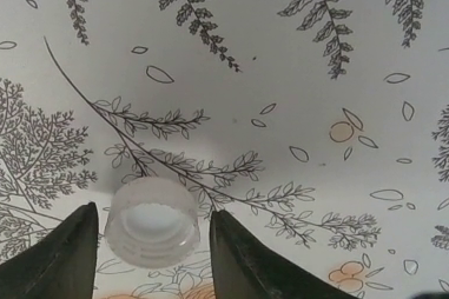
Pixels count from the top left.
<question>Am I right that the small round white plastic cap at (152, 221) is wider than 2 inches?</question>
<answer>No.</answer>
<question>Depth reading at the small round white plastic cap at (152, 221)?</question>
<answer>5.7 inches.</answer>
